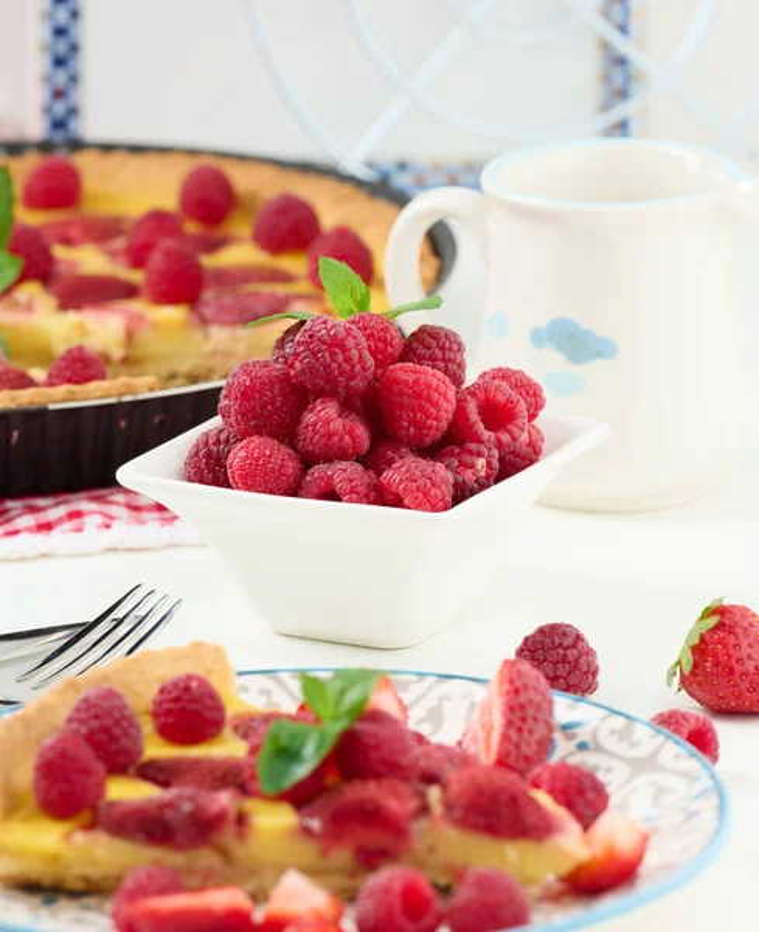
**To grasp the strawberry at (512, 719), what opening width is needed, in millimetres?**
around 24 mm

**Need to know how long the pile of raspberry at (368, 418) is before moving on. [millimetres]**
around 93 mm

**What is the distance between the camera and the white ceramic bowl at (359, 542), in millimetres?**
around 645 mm

**From this vantage point, how far off is the green mint sprig at (314, 738), in millimetres?**
around 522 mm

**nearer the camera? the pile of raspberry at (368, 418) or the strawberry at (512, 719)**
the strawberry

